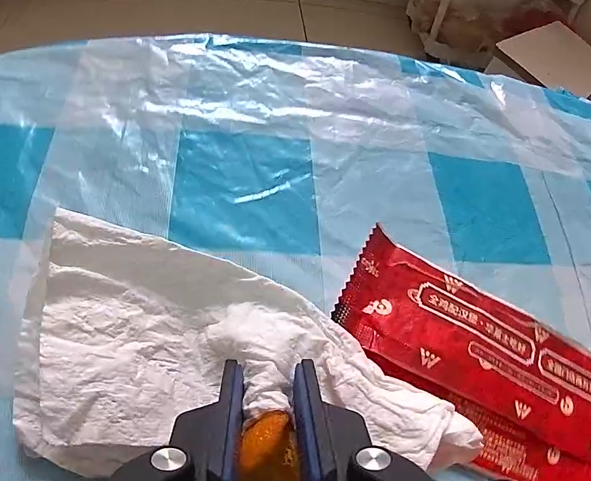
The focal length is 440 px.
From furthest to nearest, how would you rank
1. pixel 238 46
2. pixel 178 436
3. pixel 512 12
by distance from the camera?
pixel 512 12 → pixel 238 46 → pixel 178 436

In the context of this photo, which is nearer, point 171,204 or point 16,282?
point 16,282

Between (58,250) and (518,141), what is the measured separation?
0.738 ft

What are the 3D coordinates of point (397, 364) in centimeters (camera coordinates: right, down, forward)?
(3.5, 4.1, 14.1)

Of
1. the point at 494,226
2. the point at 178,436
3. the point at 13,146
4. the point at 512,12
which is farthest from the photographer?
the point at 512,12

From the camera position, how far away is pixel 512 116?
0.741 feet

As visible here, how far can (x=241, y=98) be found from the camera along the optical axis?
19.3cm

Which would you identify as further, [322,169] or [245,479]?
[322,169]

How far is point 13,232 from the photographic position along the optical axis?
0.458 feet

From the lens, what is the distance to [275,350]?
0.399 feet

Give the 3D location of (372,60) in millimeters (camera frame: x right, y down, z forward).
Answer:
(43, -98, 224)

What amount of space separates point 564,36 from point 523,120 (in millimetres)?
751

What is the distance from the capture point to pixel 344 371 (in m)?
0.123

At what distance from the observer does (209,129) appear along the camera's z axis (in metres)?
0.180

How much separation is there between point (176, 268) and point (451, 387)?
0.101m

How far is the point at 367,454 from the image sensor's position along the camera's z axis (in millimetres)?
79

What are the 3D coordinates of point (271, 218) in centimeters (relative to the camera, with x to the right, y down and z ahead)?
(-0.9, -0.8, 16.4)

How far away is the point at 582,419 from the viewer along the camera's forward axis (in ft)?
0.466

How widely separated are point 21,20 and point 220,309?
116.1 centimetres

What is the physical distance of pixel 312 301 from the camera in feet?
0.493

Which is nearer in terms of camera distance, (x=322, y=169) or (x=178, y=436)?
(x=178, y=436)

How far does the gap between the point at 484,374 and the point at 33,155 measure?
0.648 ft

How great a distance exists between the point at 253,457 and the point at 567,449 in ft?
0.418
